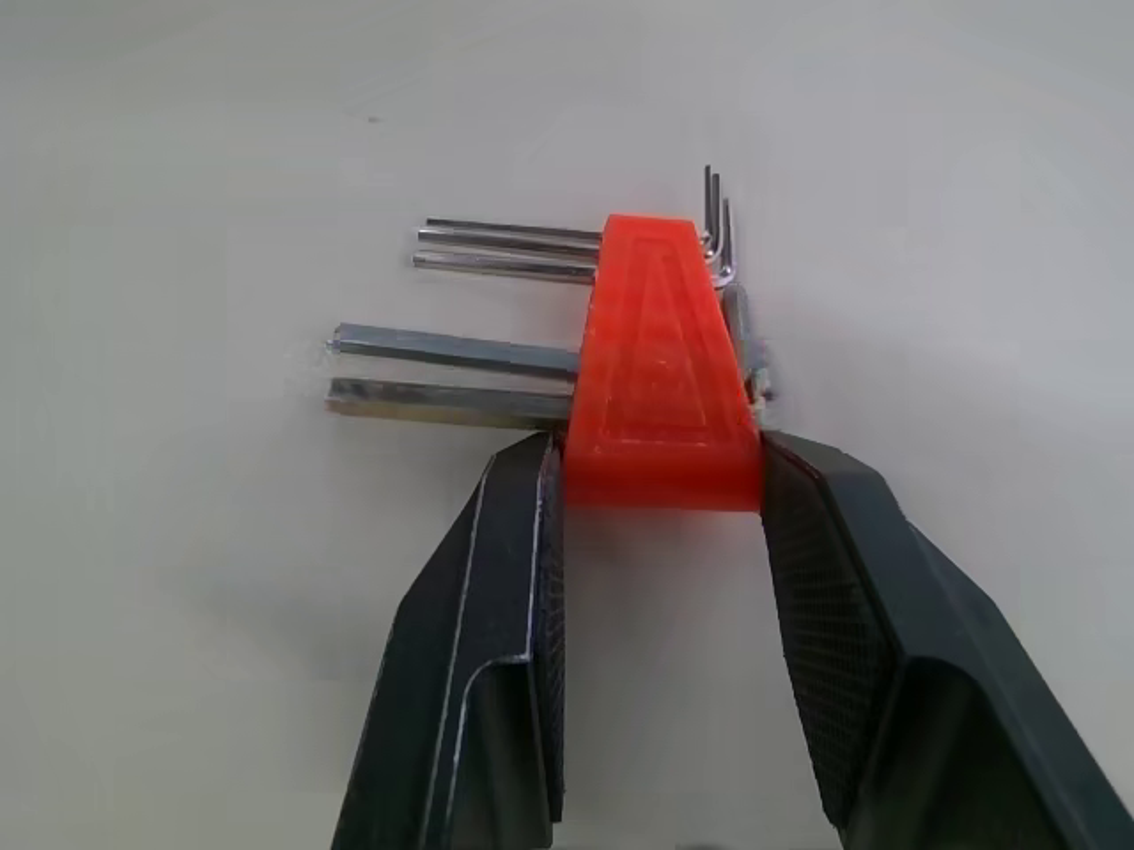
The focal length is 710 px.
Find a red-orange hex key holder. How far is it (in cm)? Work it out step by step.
Location: (660, 363)
Edge pixels: (580, 363), (737, 363)
Size in pixels = 737 - 580 = 157 px
Actual size ~ 2.2 cm
Distance from the camera = focal length * actual size / size in pixels = 710 * 2.2 / 157 = 9.9 cm
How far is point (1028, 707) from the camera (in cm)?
5.5
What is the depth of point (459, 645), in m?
0.06
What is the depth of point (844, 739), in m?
0.07
